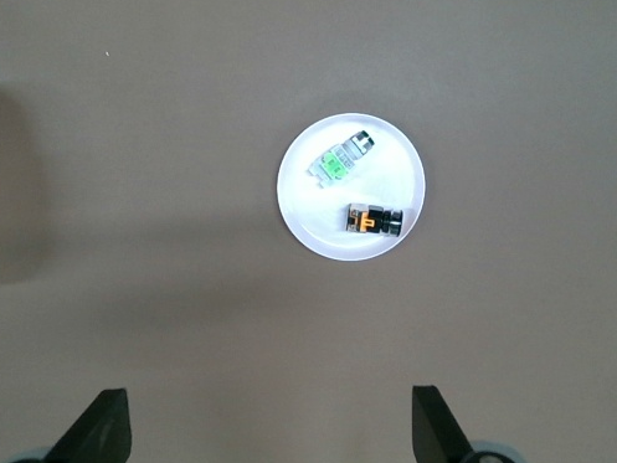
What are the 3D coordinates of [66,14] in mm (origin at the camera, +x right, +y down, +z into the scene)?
(-297, -267, 576)

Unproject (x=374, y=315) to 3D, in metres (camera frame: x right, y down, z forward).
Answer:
(0.088, 0.113, 0.649)

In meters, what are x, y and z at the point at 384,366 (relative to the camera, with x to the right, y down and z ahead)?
(0.103, 0.185, 0.663)

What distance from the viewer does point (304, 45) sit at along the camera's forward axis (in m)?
0.586

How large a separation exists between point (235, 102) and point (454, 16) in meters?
0.290

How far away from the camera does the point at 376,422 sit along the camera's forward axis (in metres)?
0.677

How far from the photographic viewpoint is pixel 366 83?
1.952ft

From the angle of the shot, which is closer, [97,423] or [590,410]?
[97,423]

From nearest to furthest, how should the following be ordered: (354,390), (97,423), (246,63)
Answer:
1. (97,423)
2. (246,63)
3. (354,390)

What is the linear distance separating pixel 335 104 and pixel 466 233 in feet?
0.781

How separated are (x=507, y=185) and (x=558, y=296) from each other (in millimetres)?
168

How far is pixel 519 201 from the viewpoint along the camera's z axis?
0.624 m

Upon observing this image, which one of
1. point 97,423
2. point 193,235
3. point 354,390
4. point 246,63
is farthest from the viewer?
point 354,390

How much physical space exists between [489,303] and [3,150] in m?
0.667

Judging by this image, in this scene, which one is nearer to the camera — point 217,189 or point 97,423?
point 97,423

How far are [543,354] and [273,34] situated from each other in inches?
21.83

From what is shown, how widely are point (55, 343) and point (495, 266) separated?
604 millimetres

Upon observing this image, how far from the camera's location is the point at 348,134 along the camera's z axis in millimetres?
597

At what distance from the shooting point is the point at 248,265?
0.635m

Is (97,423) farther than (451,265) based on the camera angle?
No

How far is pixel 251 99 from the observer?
59.7 centimetres

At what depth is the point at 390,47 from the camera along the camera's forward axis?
0.587 metres

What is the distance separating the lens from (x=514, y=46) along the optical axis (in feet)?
1.931
